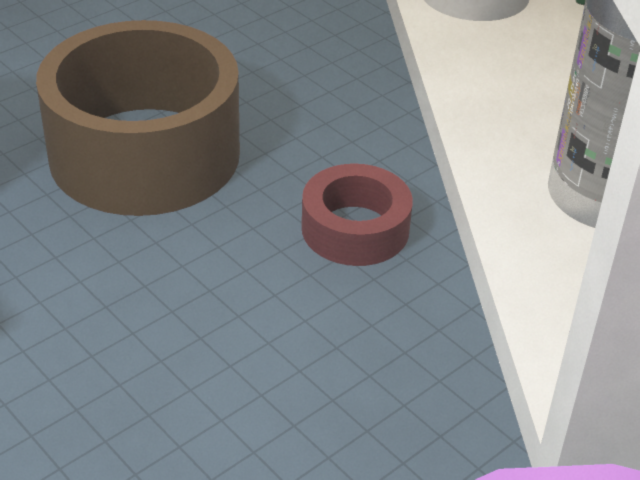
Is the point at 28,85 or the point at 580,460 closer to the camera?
the point at 580,460

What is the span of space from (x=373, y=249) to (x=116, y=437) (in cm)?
14.3

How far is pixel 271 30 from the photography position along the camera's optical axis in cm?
66.9

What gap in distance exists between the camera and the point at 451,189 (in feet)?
1.82

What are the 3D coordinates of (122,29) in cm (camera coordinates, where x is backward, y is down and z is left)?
(-57.6, -10.4, 9.7)

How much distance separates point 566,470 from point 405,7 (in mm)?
473

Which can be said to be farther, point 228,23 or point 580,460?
point 228,23

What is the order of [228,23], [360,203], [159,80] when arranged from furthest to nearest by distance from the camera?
1. [228,23]
2. [159,80]
3. [360,203]

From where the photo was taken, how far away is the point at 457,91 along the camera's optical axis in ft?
1.97

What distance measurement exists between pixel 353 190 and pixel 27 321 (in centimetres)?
16.0

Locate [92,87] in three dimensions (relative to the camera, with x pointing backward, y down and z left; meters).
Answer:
(-0.585, -0.076, 0.114)

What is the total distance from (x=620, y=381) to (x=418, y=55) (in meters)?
0.28

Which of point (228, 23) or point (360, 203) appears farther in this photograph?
point (228, 23)

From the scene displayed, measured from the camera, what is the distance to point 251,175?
1.872 ft

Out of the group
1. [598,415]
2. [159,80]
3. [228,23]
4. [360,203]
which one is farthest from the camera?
[228,23]

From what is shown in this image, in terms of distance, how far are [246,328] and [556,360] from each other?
0.13 metres

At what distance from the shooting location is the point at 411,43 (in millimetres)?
633

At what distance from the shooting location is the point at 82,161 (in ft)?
1.74

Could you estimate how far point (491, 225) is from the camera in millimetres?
523

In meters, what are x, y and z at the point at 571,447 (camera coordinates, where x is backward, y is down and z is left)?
(-0.405, 0.072, -0.087)

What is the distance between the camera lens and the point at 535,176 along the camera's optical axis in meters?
0.55

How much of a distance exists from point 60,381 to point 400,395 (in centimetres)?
13.6

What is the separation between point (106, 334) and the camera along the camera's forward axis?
48.9cm
